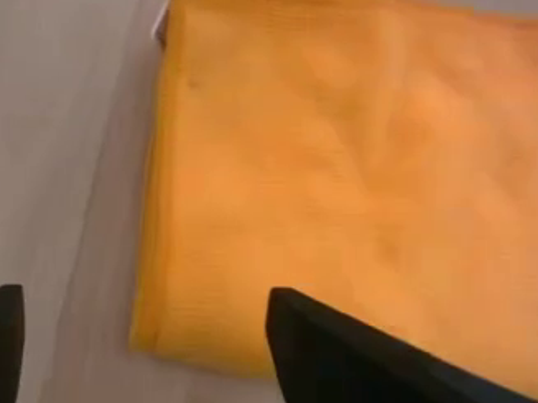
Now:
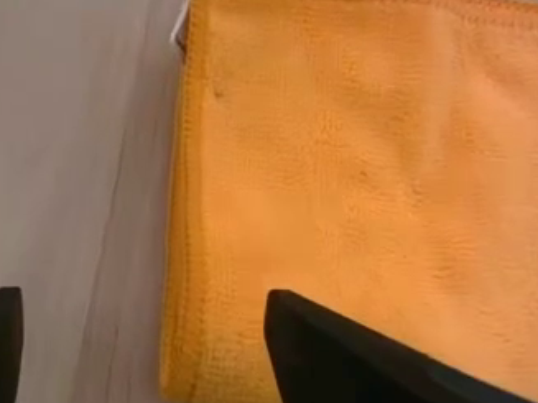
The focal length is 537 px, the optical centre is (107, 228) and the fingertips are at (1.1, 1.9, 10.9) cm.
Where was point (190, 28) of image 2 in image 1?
[169, 24]
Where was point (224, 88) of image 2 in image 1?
[198, 79]
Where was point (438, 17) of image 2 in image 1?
[391, 21]
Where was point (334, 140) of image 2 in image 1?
[295, 131]
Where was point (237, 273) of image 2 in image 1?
[204, 249]
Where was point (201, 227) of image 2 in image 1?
[172, 206]
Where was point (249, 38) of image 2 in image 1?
[222, 35]
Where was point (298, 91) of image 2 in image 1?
[265, 84]
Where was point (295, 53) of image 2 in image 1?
[263, 50]
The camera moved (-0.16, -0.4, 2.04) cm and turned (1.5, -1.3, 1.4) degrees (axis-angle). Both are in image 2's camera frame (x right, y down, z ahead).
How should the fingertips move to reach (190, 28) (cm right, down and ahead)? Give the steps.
In image 1: (169, 24)
Lens distortion: small
Without the rotation = (169, 24) rotated by (-1.5, 1.3, -1.4) degrees = (176, 38)
Shift in x = 176 - 190 = -14 px
Pixels from centre = 176 - 107 = 69 px
Depth = (focal length * move right - pixels from centre * move ahead) / shift = (537 * (-0.16) - 69 * 2.04) / (-14) = (-85.92 - 140.76) / (-14) = -226.68 / (-14) = 16.2 cm
Right of the camera = (x - centre x) * depth / focal length = (190 - 107) * 16.2 / 537 = 2.5 cm
Down from the camera = (y - centre y) * depth / focal length = (28 - 228) * 16.2 / 537 = -6.0 cm
Offset = (right, down, depth) - fingertips = (2.5, -6.0, 16.2) - (1.1, 1.9, 10.9) = (1.4, -7.9, 5.3) cm
If I closed now, would that point be between the fingertips? no
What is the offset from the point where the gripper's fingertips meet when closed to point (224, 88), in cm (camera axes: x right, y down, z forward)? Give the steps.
In image 1: (198, 79)
Lens distortion: small
Without the rotation = (198, 79) rotated by (-1.5, 1.3, -1.4) degrees = (206, 91)
Shift in x = 206 - 224 = -18 px
Pixels from centre = 206 - 107 = 99 px
Depth = (focal length * move right - pixels from centre * move ahead) / shift = (537 * (-0.16) - 99 * 2.04) / (-18) = (-85.92 - 201.96) / (-18) = -287.88 / (-18) = 16.0 cm
Right of the camera = (x - centre x) * depth / focal length = (224 - 107) * 16.0 / 537 = 3.5 cm
Down from the camera = (y - centre y) * depth / focal length = (88 - 228) * 16.0 / 537 = -4.2 cm
Offset = (right, down, depth) - fingertips = (3.5, -4.2, 16.0) - (1.1, 1.9, 10.9) = (2.4, -6.1, 5.1) cm
If I closed now, would that point be between the fingertips? no
